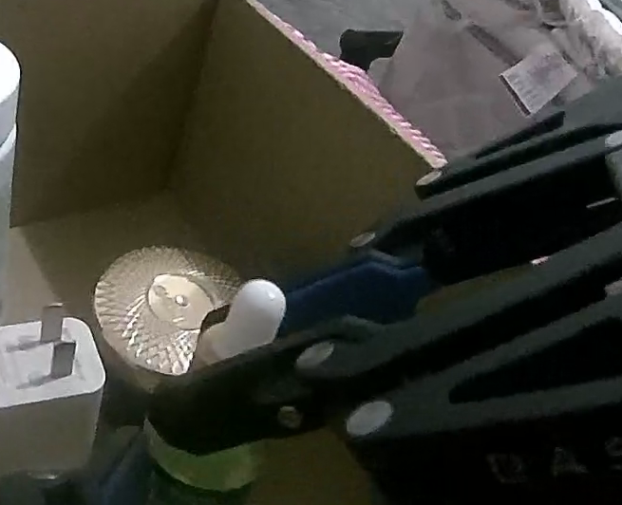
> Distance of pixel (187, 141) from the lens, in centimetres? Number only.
30.7
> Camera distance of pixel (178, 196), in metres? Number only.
0.319
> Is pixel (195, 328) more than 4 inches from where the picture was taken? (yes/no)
yes
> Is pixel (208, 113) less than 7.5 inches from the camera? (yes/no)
no
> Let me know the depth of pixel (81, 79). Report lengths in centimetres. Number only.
25.4
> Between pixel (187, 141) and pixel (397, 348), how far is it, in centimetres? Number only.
22.5
